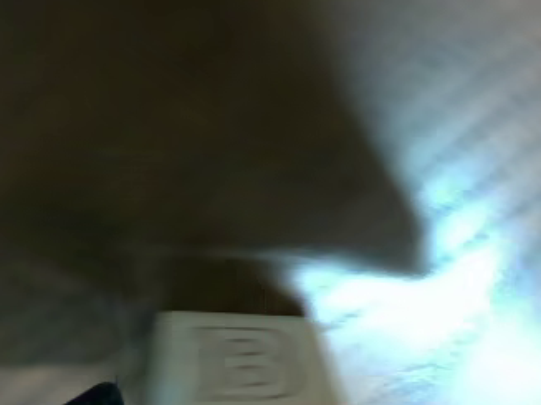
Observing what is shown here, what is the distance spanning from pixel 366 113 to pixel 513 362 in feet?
0.250

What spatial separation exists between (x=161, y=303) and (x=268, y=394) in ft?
0.096

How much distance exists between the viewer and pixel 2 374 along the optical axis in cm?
10.7

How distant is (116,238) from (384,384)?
6.9 centimetres

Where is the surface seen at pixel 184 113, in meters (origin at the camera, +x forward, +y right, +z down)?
(0.091, -0.014, -0.015)

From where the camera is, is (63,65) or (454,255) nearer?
(63,65)

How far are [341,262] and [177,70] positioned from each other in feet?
0.155

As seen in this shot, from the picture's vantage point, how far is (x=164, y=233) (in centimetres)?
9.9

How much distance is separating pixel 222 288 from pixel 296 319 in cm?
1.6

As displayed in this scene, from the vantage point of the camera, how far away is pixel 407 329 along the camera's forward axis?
11.6 centimetres

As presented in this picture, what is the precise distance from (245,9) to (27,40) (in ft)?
0.107

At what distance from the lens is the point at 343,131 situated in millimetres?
96

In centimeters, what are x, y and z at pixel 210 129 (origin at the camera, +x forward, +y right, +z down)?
(9.3, -1.0, -1.2)

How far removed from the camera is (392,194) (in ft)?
0.335

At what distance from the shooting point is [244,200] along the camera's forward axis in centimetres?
9.9

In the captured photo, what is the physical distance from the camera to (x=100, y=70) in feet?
0.286

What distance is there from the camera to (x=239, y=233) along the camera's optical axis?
0.332 ft

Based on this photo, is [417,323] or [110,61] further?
[417,323]

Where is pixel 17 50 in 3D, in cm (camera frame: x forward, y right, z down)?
(8.5, -3.7, -2.2)

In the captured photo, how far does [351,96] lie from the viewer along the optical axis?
0.307 ft

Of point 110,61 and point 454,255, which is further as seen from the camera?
point 454,255
